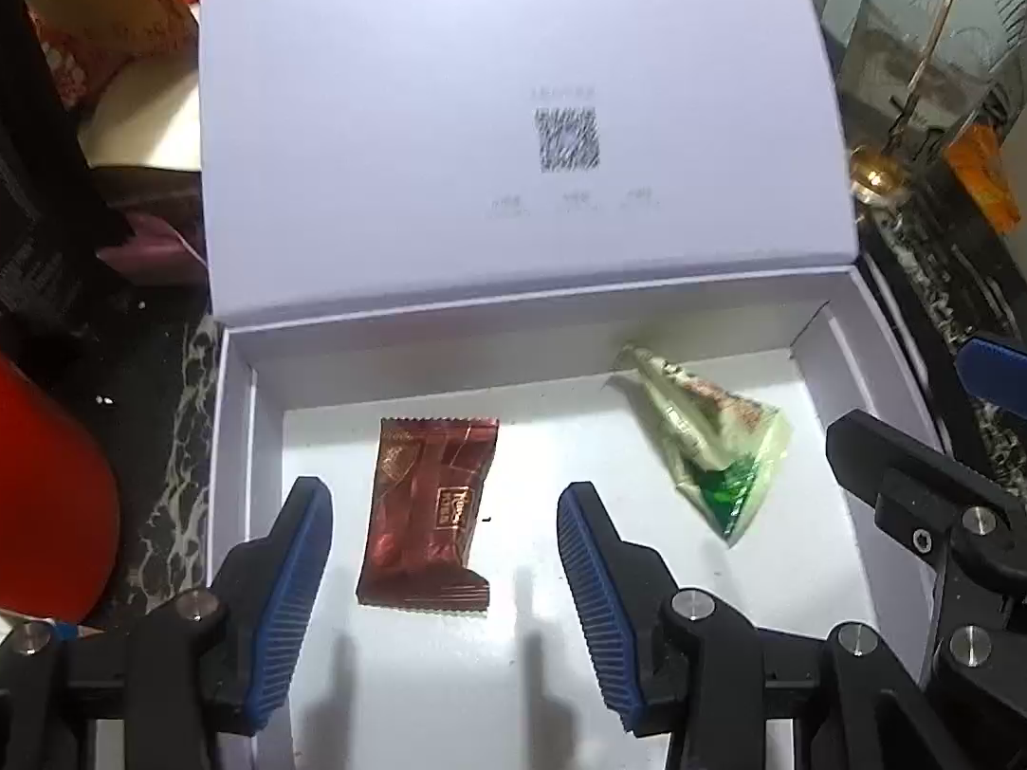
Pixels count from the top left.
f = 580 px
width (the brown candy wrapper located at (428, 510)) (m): 0.035
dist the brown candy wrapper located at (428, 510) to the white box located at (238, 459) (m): 0.062
